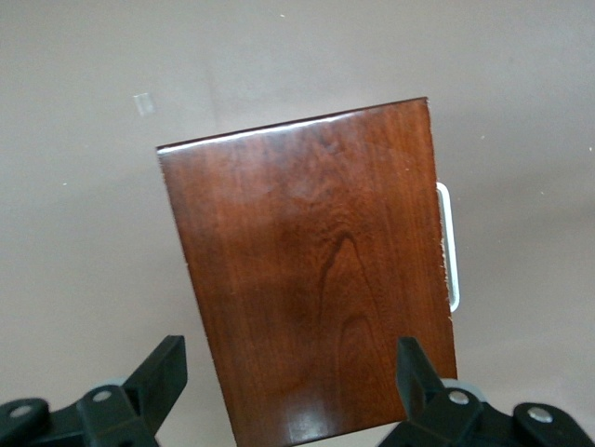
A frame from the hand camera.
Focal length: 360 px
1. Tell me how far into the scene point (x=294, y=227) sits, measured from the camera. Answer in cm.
About 35.0 cm.
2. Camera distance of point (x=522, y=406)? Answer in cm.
Its depth is about 10.4 cm.
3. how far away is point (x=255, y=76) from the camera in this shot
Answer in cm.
51.6 cm, roughly.
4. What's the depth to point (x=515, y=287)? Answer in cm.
The camera is 61.9 cm from point (x=515, y=287).
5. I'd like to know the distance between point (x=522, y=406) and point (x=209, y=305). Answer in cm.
I get 29.9 cm.
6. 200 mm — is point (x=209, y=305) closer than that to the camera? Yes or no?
no
